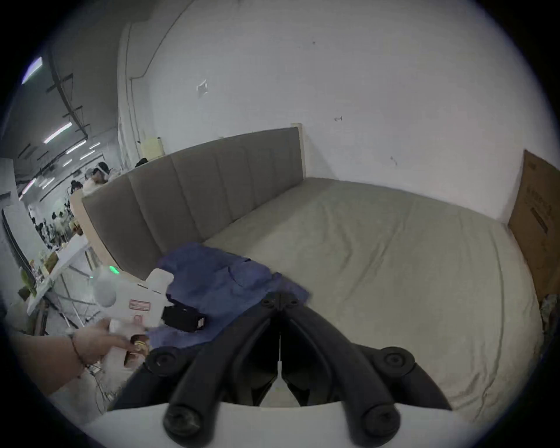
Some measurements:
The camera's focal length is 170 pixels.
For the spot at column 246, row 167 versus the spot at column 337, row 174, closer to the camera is the spot at column 246, row 167.
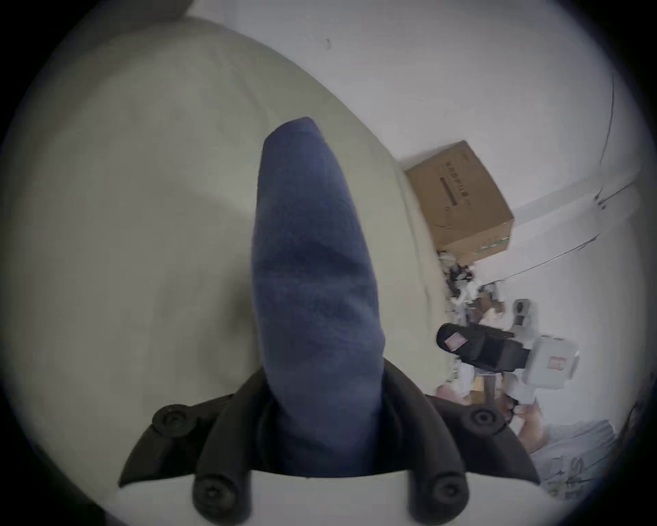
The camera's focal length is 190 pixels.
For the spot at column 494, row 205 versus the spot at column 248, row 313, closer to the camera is the spot at column 248, row 313.
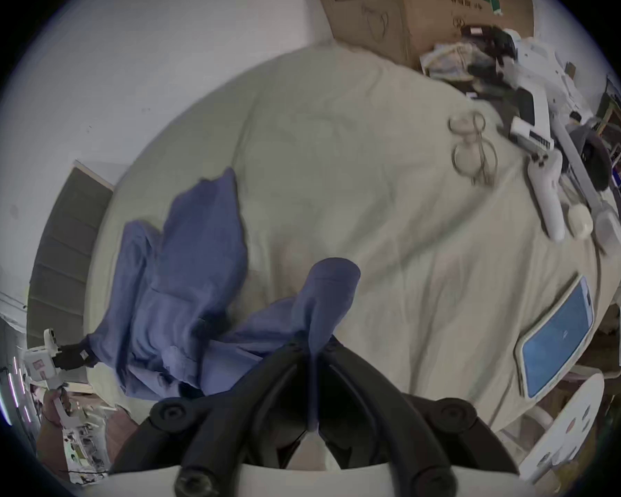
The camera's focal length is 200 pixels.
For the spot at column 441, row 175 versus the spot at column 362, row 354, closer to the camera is the spot at column 362, row 354.
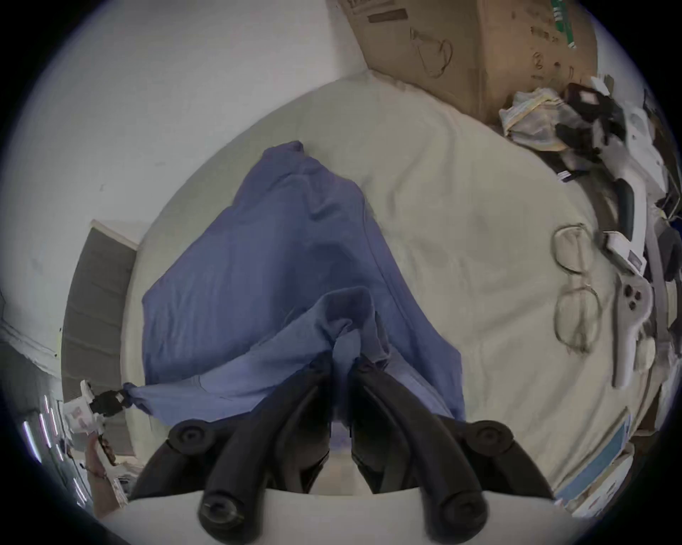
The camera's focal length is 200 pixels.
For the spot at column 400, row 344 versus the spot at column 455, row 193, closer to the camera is the spot at column 400, row 344.
